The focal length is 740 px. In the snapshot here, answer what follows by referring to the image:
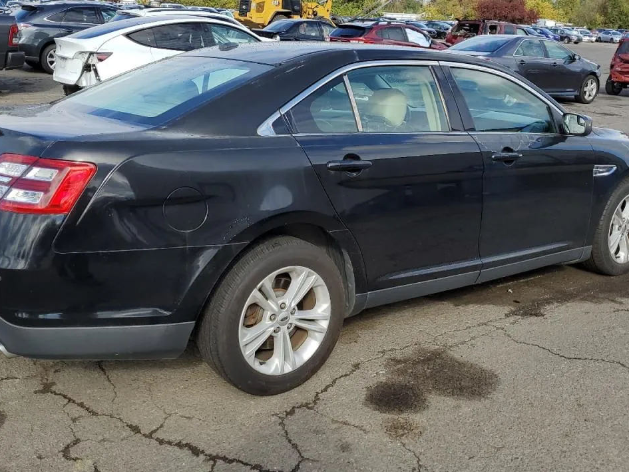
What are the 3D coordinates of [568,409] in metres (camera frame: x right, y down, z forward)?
(1.22, 0.83, 3.62)

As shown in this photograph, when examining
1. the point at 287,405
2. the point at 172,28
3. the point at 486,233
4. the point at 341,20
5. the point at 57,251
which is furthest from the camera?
the point at 341,20

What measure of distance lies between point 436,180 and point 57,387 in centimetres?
224

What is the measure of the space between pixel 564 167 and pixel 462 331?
1309 mm

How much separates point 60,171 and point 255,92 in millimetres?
1076

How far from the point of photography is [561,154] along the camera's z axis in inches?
191

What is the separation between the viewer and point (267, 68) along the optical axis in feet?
12.5

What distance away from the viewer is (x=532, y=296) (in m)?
5.16

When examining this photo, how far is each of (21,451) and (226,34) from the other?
11.0 metres

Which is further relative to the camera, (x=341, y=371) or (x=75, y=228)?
(x=341, y=371)

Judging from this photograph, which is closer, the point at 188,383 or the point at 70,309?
the point at 70,309

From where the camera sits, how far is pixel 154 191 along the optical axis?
3078 mm

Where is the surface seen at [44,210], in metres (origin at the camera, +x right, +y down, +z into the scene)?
(-1.08, -0.10, 2.93)

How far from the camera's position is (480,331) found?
4494 mm

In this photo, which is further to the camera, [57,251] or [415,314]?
[415,314]

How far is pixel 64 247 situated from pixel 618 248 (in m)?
4.17

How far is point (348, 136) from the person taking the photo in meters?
3.82

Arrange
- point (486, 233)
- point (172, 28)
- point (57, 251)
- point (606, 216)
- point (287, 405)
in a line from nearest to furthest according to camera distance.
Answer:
point (57, 251)
point (287, 405)
point (486, 233)
point (606, 216)
point (172, 28)

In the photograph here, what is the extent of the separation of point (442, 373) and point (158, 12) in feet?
65.5

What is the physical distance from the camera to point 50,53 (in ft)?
57.9

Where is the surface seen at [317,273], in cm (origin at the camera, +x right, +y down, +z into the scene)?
(2, 18, 359)

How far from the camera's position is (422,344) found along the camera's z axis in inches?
168

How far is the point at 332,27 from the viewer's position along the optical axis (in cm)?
2181
